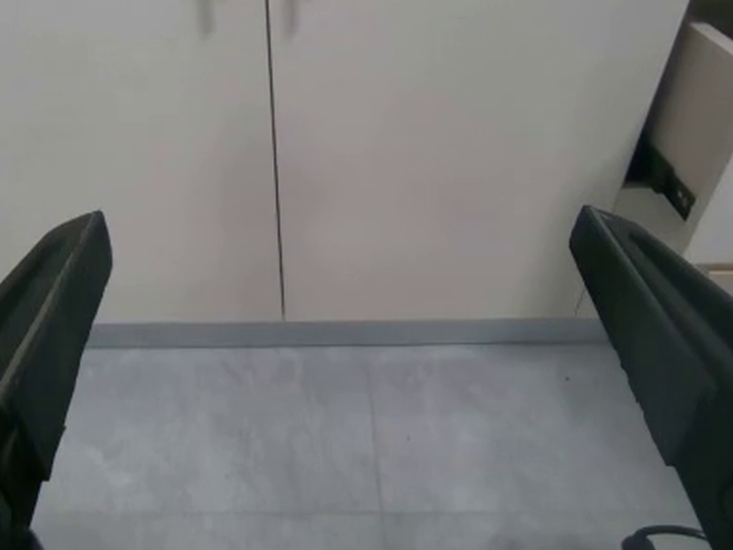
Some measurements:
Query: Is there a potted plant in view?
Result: No, there is no potted plant in view.
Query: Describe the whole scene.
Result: Two dark gripper fingers reach in from the left and right edges of the view. Between them are pale, closed cabinet doors above a grey strip and a grey tiled floor. On the right, part of an open compartment or drawer can be seen, with a bit of dark cable near the bottom corner.
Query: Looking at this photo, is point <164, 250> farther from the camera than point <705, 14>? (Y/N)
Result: Y
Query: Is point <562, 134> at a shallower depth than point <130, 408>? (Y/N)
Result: Y
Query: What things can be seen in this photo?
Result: Cabinet doors, tiled floor, gripper fingers, baseboard, cable
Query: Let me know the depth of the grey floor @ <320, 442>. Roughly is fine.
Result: Approx. 0.92 m
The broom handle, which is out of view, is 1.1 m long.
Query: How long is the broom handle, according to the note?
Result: The broom handle is 1.1 m long.
